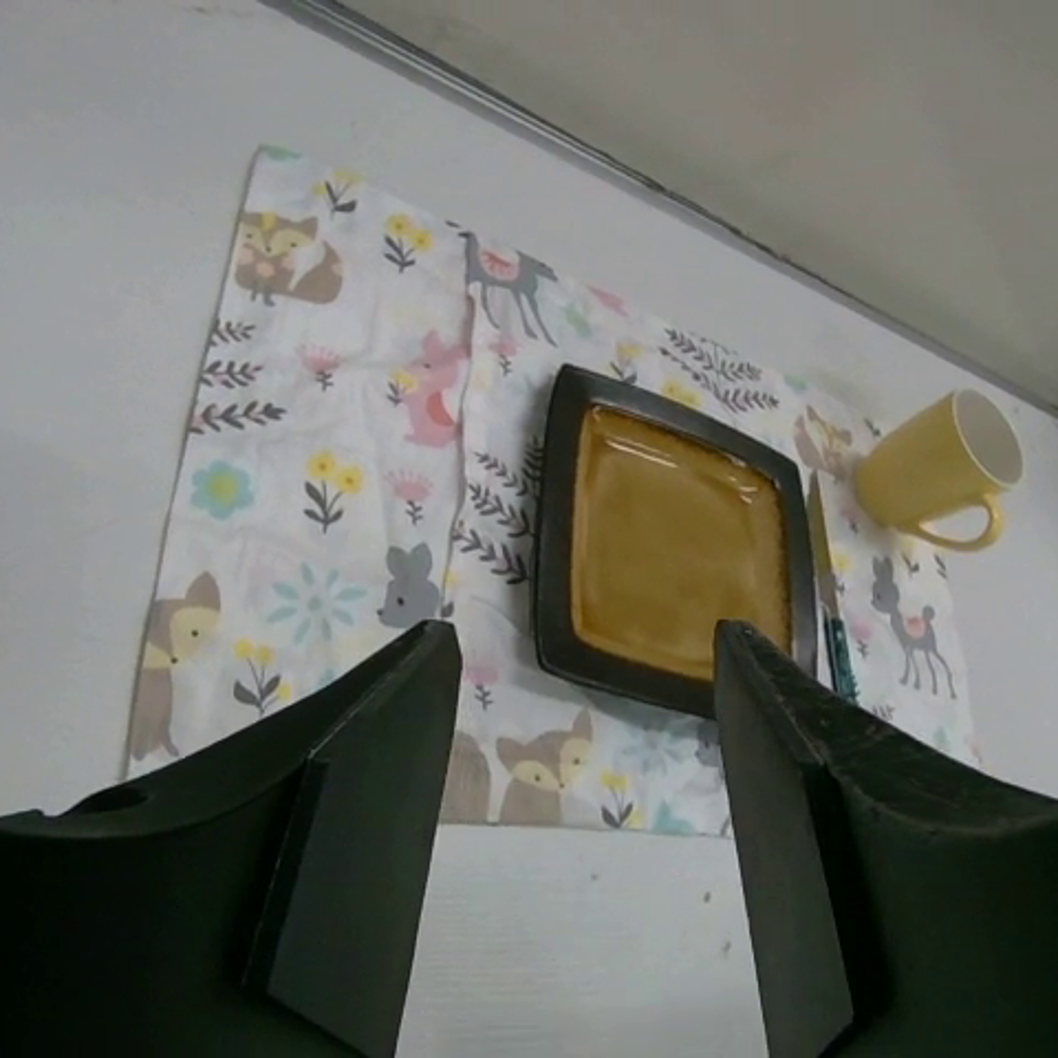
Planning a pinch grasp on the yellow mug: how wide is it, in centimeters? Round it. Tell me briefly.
It measures about 10 centimetres.
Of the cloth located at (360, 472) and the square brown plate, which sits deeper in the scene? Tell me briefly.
The square brown plate is further away.
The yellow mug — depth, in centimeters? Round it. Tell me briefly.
About 59 centimetres from the camera.
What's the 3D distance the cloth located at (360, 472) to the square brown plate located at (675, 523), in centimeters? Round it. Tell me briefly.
roughly 20 centimetres
